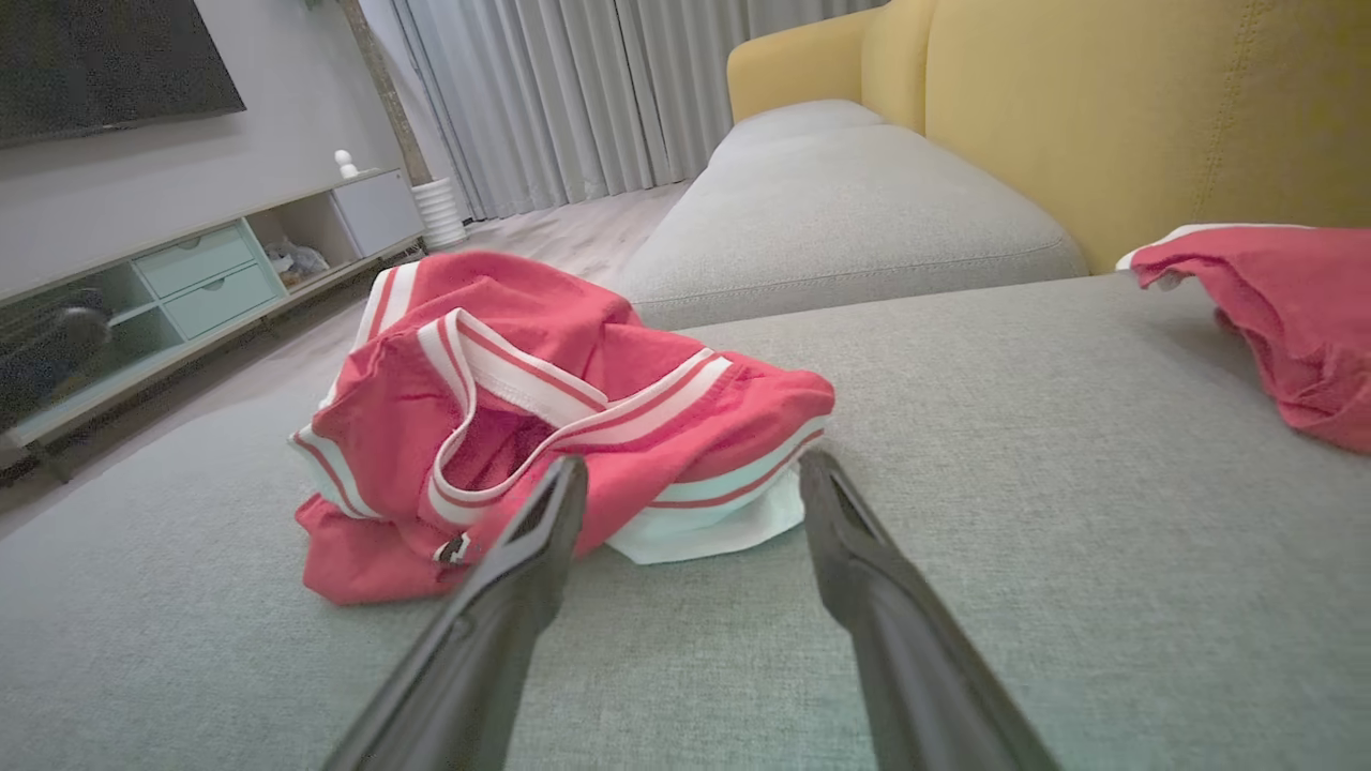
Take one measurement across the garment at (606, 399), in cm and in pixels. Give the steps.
Physical size ≈ 19.9 cm
Edge pixels: (292, 444), (805, 372)
Apparent size = √((805 - 292)² + (444 - 372)²) = 518 px
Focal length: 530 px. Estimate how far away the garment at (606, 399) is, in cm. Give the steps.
Distance from the camera = focal length · physical size / apparent size = 530 · 19.9 / 518 = 20.4 cm
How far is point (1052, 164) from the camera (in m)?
0.632
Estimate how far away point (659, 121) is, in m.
3.212
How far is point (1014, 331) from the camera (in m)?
0.301
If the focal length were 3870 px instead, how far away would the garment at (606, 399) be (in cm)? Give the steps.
Distance from the camera = focal length · physical size / apparent size = 3870 · 19.9 / 518 = 148.7 cm
